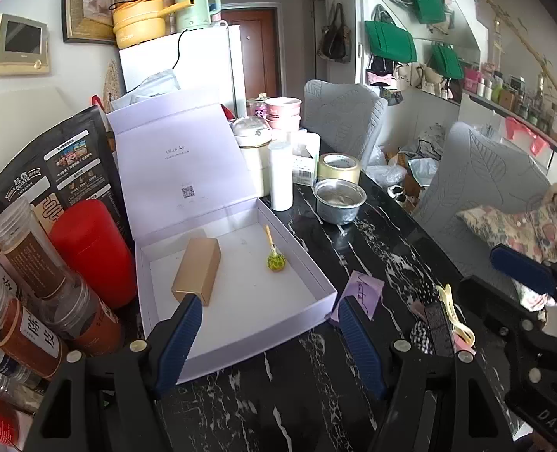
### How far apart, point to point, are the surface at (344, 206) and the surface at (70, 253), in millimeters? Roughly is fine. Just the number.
406

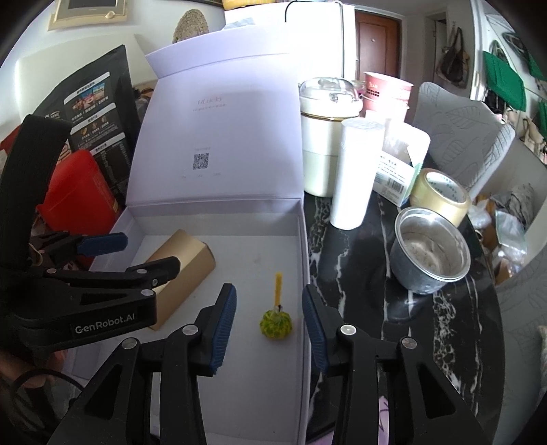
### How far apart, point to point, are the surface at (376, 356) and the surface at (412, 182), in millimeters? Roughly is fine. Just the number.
281

